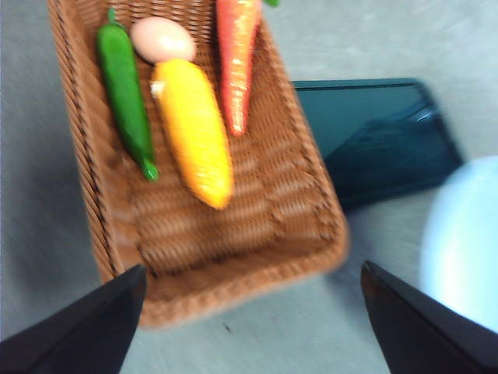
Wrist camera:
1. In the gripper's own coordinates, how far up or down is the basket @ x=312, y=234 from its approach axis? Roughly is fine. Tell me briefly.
You'd move 8 centimeters down.
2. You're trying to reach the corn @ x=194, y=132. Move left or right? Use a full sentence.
Relative to the end effector, the corn @ x=194, y=132 falls on the left.
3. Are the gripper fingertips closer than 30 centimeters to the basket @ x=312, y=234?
Yep
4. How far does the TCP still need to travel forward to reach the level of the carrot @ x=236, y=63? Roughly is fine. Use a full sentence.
The forward offset of the carrot @ x=236, y=63 from the gripper's fingertips along the approach axis is 26 centimeters.
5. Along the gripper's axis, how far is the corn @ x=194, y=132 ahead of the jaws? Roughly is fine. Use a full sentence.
The along-axis distance from the fingertips to the corn @ x=194, y=132 works out to 19 centimeters.
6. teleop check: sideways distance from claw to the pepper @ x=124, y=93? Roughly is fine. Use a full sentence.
For the fingers to line up with the pepper @ x=124, y=93, the hand should shift 11 centimeters to the left.
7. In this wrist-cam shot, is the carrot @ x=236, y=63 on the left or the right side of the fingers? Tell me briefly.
Measured against the claw, the carrot @ x=236, y=63 lies left.
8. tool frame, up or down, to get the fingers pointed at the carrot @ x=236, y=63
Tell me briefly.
It's up.
